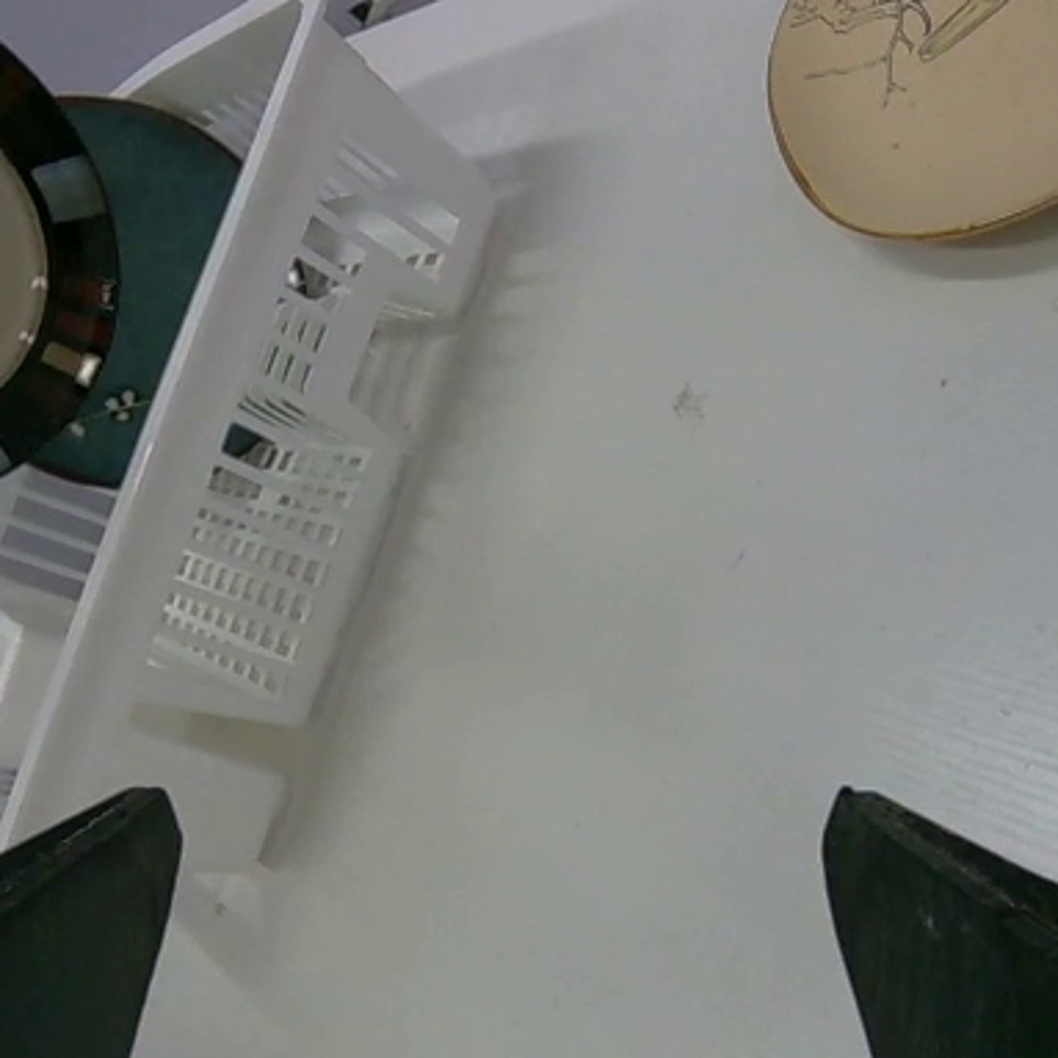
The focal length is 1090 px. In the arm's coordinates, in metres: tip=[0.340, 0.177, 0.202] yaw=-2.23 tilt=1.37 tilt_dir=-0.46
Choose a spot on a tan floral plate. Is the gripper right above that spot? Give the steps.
Tan floral plate: at (1028, 98)
Spot straight below the gripper: (1052, 970)
Error right in the image: about 0.054 m, after correcting for the viewing angle (in raw pixels, the point is left of the landing spot)
Error up in the image: about 0.262 m
Image right, in the arm's axes = (cos(yaw), sin(yaw)) = (cos(-2.23), sin(-2.23)) = (-0.612, -0.790)
Image up, in the arm's axes = (-sin(yaw), cos(yaw)) = (0.790, -0.612)
Move = error right * image right + error up * image up = 0.054 * (-0.612, -0.790) + 0.262 * (0.790, -0.612) = (0.174, -0.203) m
New position = tip + move = (0.340, 0.177) + (0.174, -0.203) = (0.514, -0.026) m
Length of the move = sqrt(0.174^2 + (-0.203)^2) = 0.267 m
Lined up (within 0.02 m)? 0.267 >= 0.02, so no
